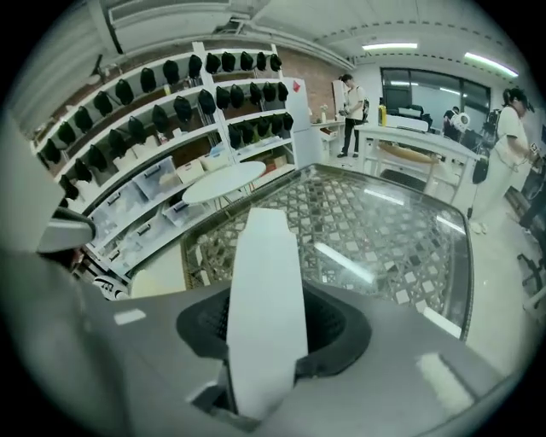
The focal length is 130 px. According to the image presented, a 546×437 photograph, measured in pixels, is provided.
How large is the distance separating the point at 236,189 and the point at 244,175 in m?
0.15

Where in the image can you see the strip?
(267, 299)

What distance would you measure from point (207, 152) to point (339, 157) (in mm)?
2517

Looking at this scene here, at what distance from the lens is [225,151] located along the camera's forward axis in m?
1.19

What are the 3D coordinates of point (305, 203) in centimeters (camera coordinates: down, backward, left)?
(-4.0, -37.1, -8.8)

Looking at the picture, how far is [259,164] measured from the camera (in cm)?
73.0

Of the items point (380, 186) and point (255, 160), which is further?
point (255, 160)

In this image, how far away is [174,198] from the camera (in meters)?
1.35

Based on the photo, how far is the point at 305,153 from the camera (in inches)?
81.70

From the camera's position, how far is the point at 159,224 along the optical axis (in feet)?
3.59

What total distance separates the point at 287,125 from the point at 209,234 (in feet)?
5.88

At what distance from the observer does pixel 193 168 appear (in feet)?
3.46

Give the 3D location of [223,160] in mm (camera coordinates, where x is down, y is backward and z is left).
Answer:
(-583, -1220, 539)

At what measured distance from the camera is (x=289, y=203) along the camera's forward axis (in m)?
0.39

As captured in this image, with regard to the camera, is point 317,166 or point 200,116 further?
point 200,116

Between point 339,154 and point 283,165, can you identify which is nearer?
point 283,165

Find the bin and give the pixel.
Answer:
(158, 282)

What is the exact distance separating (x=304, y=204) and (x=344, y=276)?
22.5 centimetres

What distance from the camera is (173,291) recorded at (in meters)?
0.86
